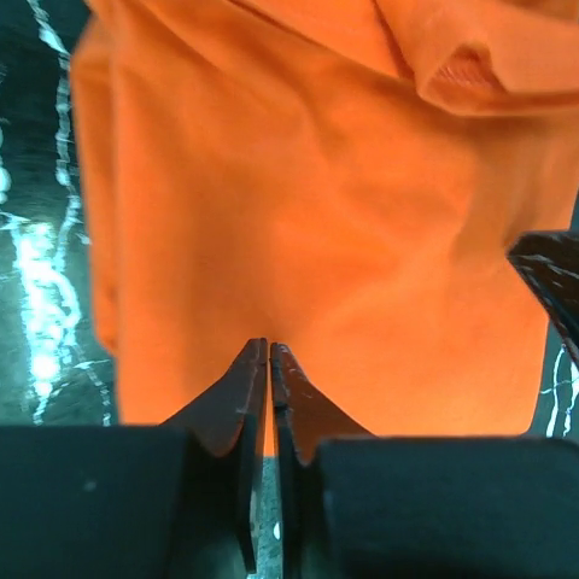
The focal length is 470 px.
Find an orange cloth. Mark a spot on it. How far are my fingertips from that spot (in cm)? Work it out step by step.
Where the fingertips would meet: pixel (268, 355), depth ≈ 14.9 cm
Orange cloth: pixel (316, 174), depth ≈ 14.7 cm
Forward = object depth − fingertip depth = 14.7 − 14.9 = -0.2 cm
Right of the fingertips ≈ 1.5 cm
Down from the fingertips ≈ -5.7 cm
Total distance = √(forward² + right² + down²) = √((-0.2)² + 1.5² + (-5.7)²) = 5.9 cm
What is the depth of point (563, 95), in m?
0.152
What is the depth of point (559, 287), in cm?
15.5
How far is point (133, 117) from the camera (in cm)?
13.4
